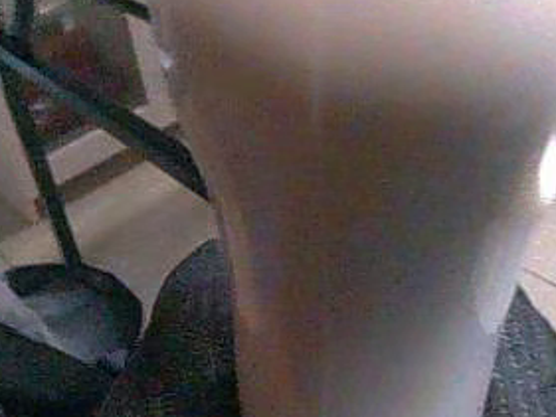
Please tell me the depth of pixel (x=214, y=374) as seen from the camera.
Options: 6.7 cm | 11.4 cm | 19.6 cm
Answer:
6.7 cm
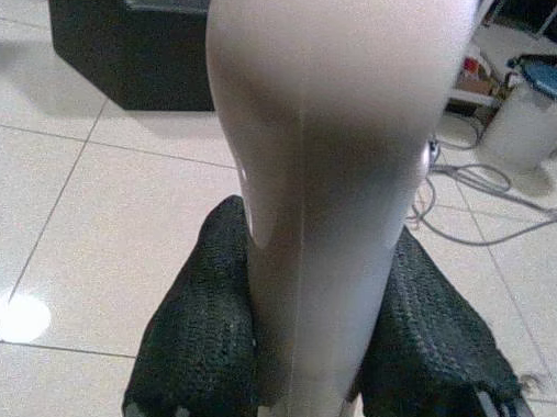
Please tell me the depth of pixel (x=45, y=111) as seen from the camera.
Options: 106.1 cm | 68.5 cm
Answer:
106.1 cm
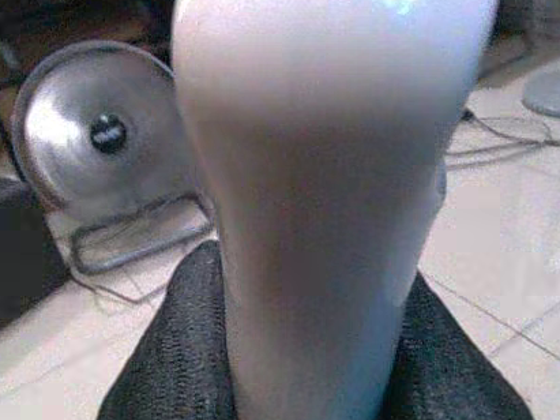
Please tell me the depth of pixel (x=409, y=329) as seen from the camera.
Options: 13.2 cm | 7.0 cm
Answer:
7.0 cm
